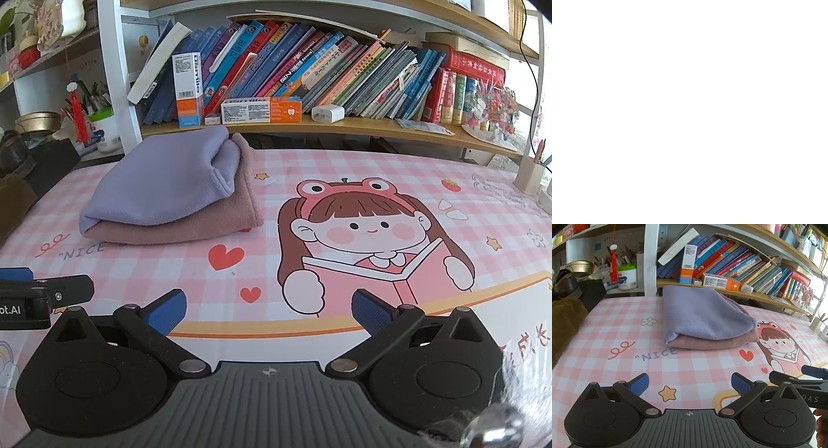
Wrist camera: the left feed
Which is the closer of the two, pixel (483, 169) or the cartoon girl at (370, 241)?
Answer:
the cartoon girl at (370, 241)
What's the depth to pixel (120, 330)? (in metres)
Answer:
approximately 0.07 metres
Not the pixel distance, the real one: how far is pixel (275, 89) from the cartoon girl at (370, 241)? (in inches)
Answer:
approximately 14 inches
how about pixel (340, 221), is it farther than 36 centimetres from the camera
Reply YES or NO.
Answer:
NO
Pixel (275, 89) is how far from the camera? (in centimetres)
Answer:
approximately 44 centimetres
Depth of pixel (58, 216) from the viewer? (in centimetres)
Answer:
approximately 31 centimetres
